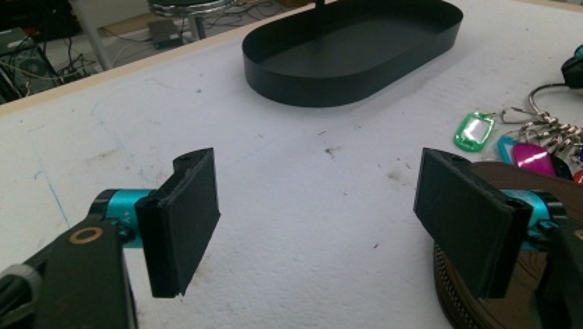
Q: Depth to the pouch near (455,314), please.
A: It's roughly 138 mm from the lens.
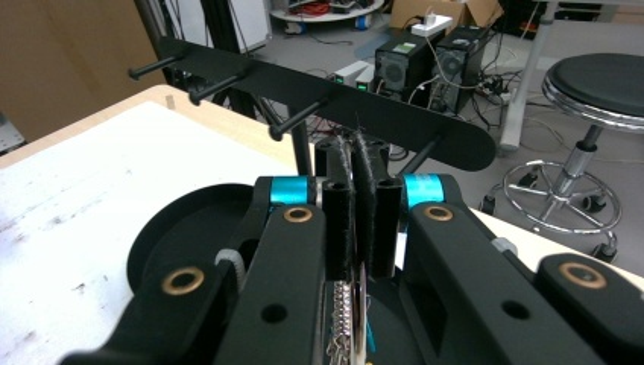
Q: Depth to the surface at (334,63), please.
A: It's roughly 2162 mm from the lens.
